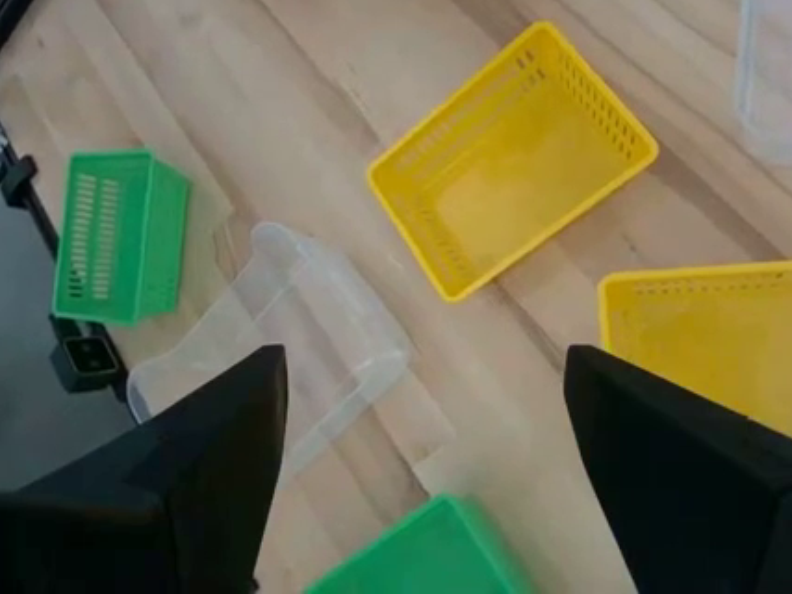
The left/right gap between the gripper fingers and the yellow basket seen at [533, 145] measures 10 centimetres right.
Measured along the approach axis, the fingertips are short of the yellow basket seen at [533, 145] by 33 centimetres.
